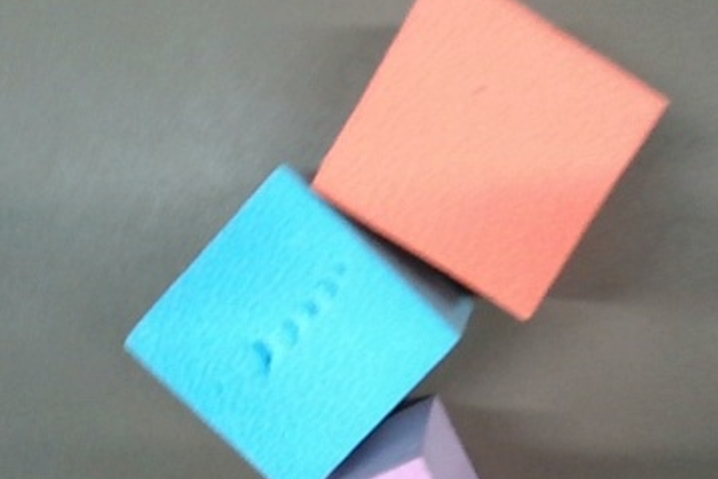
Query: If tape were laid horizontally from the left edge of the picture, which would it reach only using more tape, the light blue block at [297, 329] or the orange block at [490, 137]?
Result: the orange block
Query: To correct an aim that landed on the light blue block at [297, 329] when the orange block at [490, 137] was the target, which way in the image should it move, left or right?
Result: right
